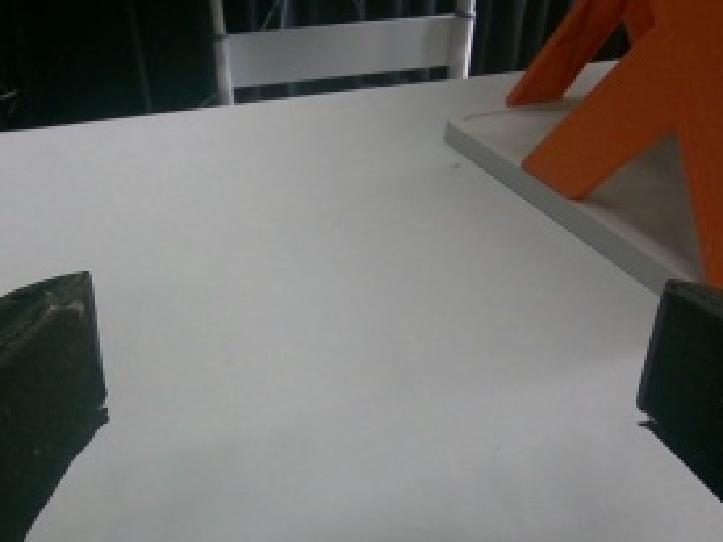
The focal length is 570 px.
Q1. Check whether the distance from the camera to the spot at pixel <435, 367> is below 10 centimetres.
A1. No.

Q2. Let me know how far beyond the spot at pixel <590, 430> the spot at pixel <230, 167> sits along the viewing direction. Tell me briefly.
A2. Roughly 14 centimetres farther from the camera.

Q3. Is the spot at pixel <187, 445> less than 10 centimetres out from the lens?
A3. No.

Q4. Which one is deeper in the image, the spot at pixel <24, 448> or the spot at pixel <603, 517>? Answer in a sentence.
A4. I think the spot at pixel <603, 517>.

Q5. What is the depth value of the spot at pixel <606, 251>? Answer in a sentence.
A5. It's 24 centimetres away.

